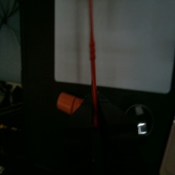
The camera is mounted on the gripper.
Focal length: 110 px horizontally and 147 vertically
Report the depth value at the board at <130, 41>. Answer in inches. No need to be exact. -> Somewhere near 9 in.
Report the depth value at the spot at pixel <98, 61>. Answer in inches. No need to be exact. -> Somewhere near 10 in.
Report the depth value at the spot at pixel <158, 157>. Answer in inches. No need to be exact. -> Somewhere near 9 in.
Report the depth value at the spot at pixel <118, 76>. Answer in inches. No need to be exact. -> Somewhere near 9 in.
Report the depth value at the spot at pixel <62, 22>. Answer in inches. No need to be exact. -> Somewhere near 10 in.
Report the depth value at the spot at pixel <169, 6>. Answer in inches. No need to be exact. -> Somewhere near 8 in.
